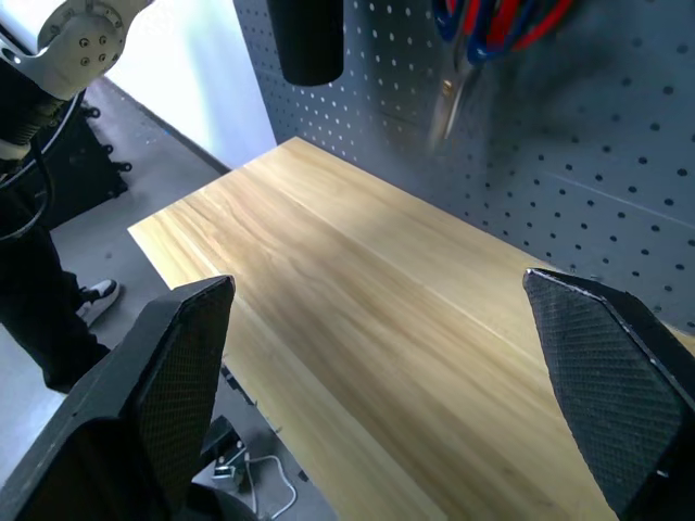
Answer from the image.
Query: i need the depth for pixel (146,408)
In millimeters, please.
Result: 62 millimeters
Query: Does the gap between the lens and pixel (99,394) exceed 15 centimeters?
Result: no
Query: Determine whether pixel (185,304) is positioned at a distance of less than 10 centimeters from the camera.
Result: yes
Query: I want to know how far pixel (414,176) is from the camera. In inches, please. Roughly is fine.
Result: 22 inches
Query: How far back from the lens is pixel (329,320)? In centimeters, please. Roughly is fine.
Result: 42 centimeters
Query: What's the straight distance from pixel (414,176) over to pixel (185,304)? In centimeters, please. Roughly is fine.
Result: 50 centimeters
